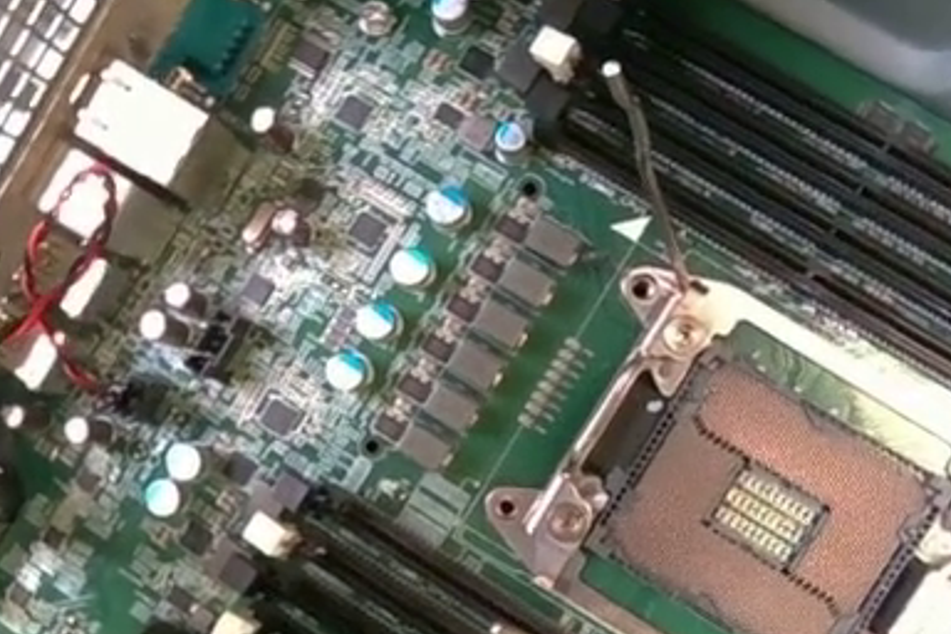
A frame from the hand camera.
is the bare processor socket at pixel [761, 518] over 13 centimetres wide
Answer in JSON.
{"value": false}
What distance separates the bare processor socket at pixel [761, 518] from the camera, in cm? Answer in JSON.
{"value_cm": 20.7}
